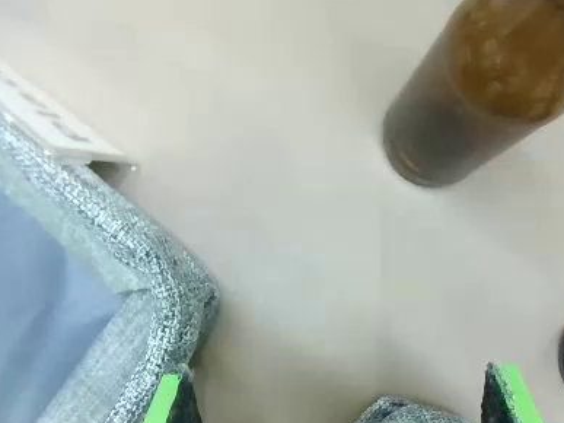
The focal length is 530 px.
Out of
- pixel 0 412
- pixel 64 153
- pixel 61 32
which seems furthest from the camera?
pixel 61 32

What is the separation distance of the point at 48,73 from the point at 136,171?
0.080m

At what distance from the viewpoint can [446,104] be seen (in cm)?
18.9

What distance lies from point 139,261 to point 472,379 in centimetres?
18.5

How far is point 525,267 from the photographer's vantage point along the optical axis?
0.265 meters

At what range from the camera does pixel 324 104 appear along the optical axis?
0.274 metres

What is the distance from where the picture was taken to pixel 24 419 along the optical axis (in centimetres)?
23.1

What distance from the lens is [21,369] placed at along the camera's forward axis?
0.236 metres

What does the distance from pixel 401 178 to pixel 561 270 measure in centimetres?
10.6

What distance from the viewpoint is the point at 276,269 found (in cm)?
25.8

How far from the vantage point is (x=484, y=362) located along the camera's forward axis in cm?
25.4

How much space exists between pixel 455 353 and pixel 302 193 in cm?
11.4

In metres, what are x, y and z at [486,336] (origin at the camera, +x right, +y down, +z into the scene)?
(0.106, 0.065, 0.257)

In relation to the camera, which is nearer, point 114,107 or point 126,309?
point 126,309

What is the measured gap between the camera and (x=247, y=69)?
0.276 meters

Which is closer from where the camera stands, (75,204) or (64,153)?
(75,204)

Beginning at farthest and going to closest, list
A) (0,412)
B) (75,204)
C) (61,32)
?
(61,32)
(0,412)
(75,204)

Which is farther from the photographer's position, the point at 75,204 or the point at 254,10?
the point at 254,10

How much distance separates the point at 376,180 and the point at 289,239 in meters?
0.055

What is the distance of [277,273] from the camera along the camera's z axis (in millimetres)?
257

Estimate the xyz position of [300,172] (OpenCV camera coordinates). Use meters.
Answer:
(0.009, -0.019, 0.267)

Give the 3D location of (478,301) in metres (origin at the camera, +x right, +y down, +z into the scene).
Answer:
(0.102, 0.046, 0.260)

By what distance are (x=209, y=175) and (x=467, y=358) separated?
16.1 cm
